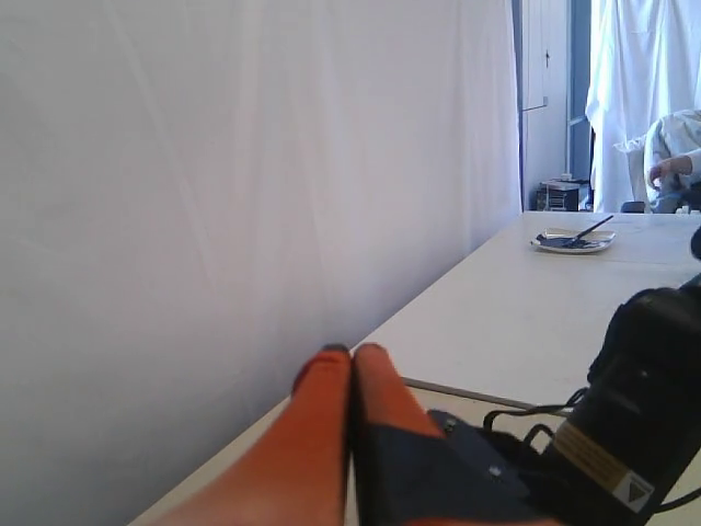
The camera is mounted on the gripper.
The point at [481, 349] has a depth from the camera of 106.6 cm.
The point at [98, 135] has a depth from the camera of 77.6 cm.
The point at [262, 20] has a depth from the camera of 101.7 cm.
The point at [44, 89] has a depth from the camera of 71.7 cm.
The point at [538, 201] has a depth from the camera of 331.4 cm.
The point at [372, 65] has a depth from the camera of 130.5 cm.
